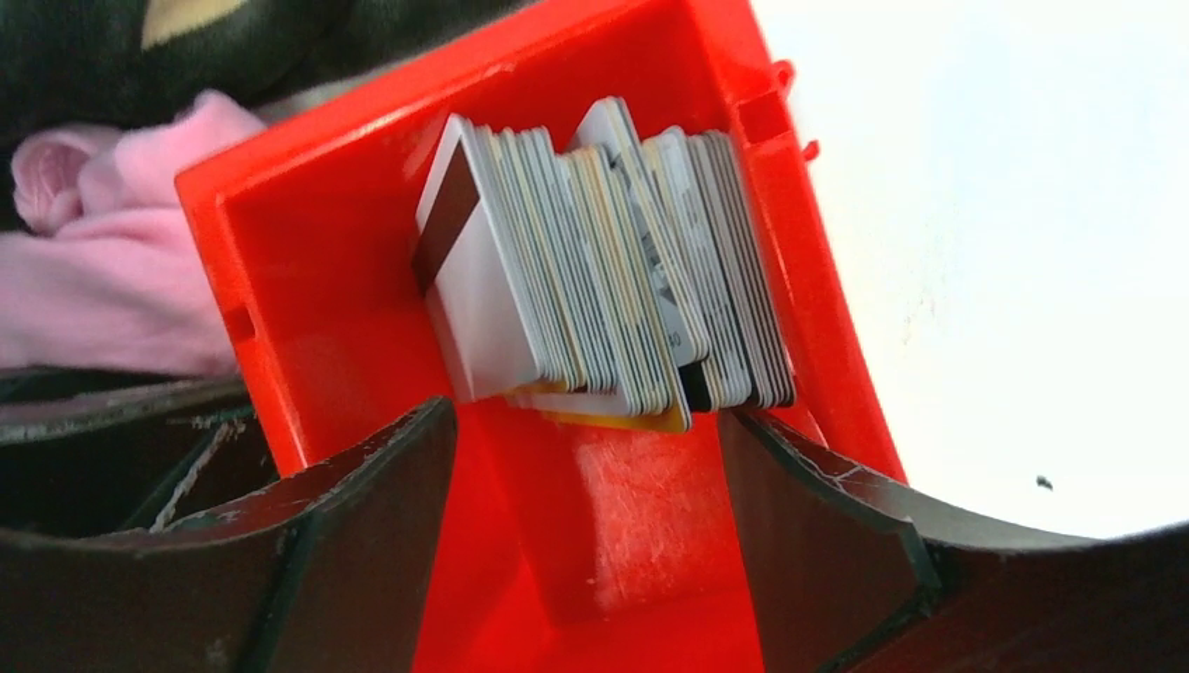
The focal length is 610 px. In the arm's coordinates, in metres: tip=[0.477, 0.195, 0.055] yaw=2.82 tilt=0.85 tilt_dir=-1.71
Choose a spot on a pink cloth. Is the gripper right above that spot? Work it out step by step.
Pink cloth: at (105, 290)
Where the gripper would land: (584, 407)
Gap right in the picture ≈ -0.114 m
Gap up in the picture ≈ 0.028 m
Picture right, in the arm's axes = (cos(yaw), sin(yaw)) = (cos(2.82), sin(2.82)) = (-0.949, 0.316)
Picture up, in the arm's axes = (-sin(yaw), cos(yaw)) = (-0.316, -0.949)
Move = gap right × picture right + gap up × picture up = -0.114 × (-0.949, 0.316) + 0.028 × (-0.316, -0.949) = (0.099, -0.063) m
New position = tip + move = (0.477, 0.195) + (0.099, -0.063) = (0.576, 0.132) m
Length of the move = √(0.099² + (-0.063)²) = 0.117 m
Lined up (within 0.02 m)? 0.117 ≥ 0.02, so no
